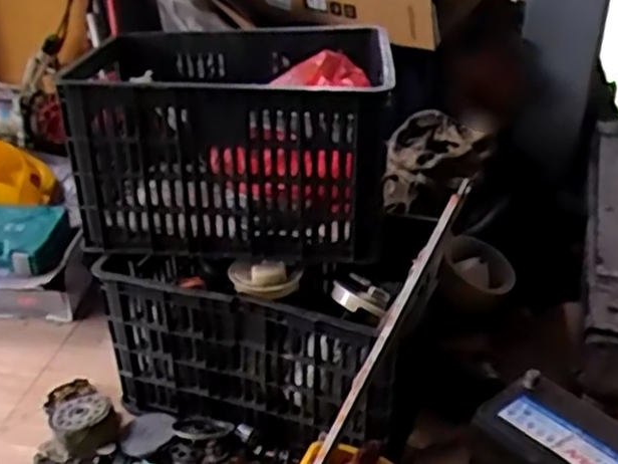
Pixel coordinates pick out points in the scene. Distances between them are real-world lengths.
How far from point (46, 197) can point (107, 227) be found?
2.068 ft

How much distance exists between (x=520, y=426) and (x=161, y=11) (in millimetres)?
1594

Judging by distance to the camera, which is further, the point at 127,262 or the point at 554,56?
the point at 554,56

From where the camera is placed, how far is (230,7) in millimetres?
1963

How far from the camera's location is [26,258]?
1397 mm

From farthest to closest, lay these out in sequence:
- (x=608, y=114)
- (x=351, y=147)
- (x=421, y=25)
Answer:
(x=608, y=114) > (x=421, y=25) > (x=351, y=147)

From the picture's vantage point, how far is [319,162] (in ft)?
3.507

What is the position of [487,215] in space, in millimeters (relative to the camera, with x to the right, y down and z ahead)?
(368, -34, 1522)

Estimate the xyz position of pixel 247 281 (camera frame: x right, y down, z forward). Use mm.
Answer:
(-100, 81, 1177)

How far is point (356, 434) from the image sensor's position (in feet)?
3.586

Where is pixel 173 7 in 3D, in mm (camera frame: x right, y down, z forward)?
(-377, -621, 2001)

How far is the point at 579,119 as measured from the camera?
74.68 inches

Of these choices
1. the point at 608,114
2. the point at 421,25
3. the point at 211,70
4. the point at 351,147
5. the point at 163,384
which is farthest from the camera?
the point at 608,114

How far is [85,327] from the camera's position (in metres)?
1.522

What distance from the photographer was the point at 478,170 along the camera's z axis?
1.562 meters

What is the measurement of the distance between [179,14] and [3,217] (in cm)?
79.2

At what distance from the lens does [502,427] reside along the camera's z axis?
94.6 cm

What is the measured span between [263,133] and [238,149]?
0.165 feet

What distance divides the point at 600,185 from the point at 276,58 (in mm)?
813

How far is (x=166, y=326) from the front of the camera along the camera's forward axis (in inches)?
45.29

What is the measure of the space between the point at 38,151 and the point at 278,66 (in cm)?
82.9

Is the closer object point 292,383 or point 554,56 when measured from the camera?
point 292,383

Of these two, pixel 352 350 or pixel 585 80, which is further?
pixel 585 80
